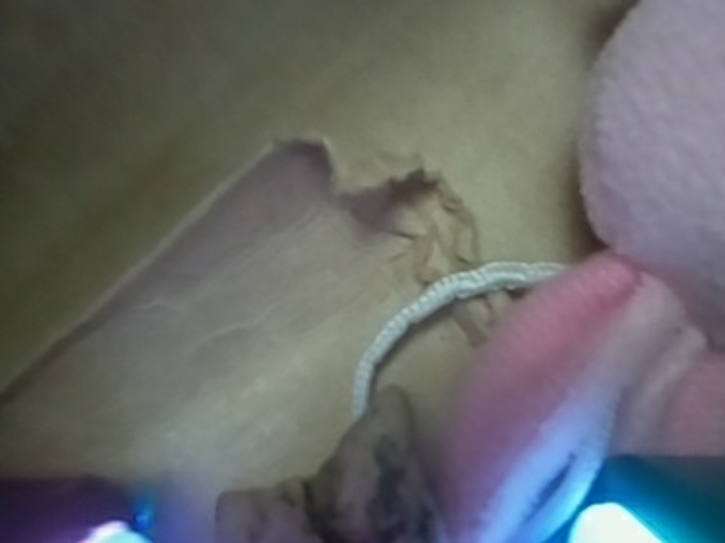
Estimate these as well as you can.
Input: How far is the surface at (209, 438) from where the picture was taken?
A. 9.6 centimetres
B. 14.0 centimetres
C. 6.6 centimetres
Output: C
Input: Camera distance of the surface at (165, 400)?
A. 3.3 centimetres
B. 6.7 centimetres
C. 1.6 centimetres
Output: B
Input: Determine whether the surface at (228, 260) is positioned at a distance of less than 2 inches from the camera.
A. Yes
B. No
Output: B
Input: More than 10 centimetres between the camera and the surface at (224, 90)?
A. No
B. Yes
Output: A
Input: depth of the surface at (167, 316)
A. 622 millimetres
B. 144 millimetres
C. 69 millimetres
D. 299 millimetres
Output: C
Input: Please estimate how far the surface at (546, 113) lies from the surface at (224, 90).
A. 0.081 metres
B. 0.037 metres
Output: B
